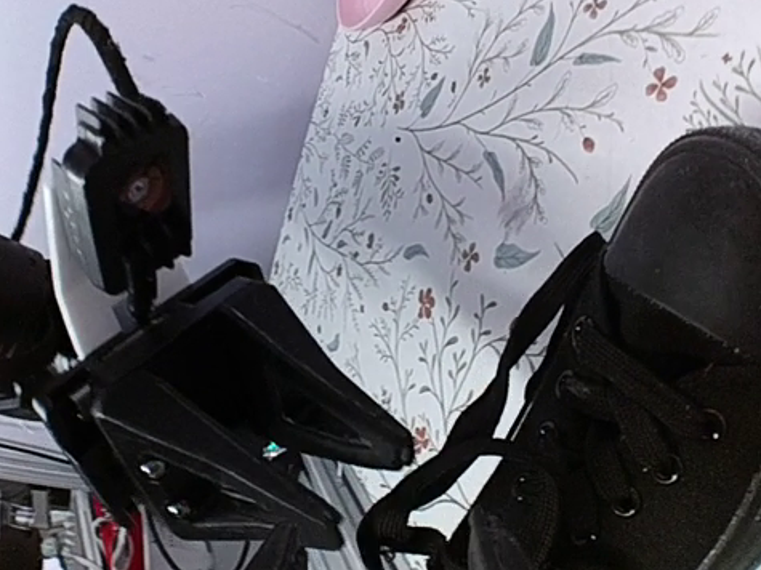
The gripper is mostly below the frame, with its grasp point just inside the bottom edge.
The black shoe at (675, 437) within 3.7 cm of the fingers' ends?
no

